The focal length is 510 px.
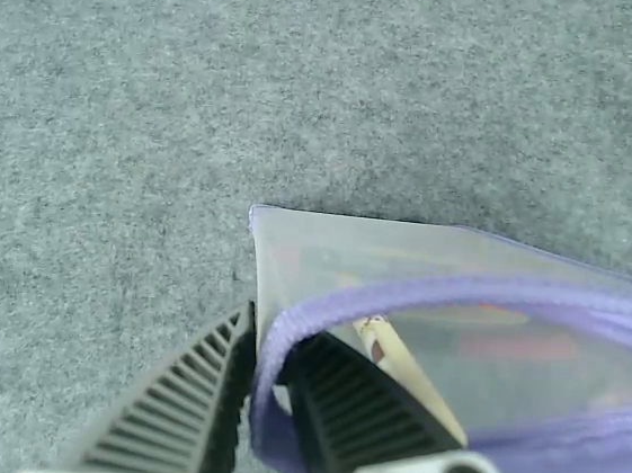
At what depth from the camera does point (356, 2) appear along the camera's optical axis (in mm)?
359

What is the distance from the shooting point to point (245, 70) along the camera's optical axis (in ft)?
1.107

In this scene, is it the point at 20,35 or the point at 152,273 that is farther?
the point at 20,35

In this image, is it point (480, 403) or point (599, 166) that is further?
point (599, 166)

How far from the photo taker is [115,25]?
1.120ft

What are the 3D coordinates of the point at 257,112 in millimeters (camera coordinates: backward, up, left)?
(-328, 81, 38)

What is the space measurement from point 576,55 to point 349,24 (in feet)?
0.514

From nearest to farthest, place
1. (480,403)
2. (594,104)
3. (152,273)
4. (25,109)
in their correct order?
1. (480,403)
2. (152,273)
3. (25,109)
4. (594,104)

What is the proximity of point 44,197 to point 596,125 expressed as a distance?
352 millimetres

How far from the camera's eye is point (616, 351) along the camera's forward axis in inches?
10.89

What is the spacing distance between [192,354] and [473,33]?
0.328 metres

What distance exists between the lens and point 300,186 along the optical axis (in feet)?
1.031

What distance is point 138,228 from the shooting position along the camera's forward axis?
299mm

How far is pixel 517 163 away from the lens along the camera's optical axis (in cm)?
32.9

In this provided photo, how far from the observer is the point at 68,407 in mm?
268

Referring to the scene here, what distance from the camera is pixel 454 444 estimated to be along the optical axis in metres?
0.084

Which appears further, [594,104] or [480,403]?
[594,104]

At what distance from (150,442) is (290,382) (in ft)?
0.109

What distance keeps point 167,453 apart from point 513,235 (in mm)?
274

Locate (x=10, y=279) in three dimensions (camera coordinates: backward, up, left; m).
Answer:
(-0.286, -0.025, 0.175)

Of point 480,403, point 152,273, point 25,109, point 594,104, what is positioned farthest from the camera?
point 594,104

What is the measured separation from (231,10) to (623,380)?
12.90 inches

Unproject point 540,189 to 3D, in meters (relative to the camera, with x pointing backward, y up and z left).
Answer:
(-0.324, 0.029, -0.140)
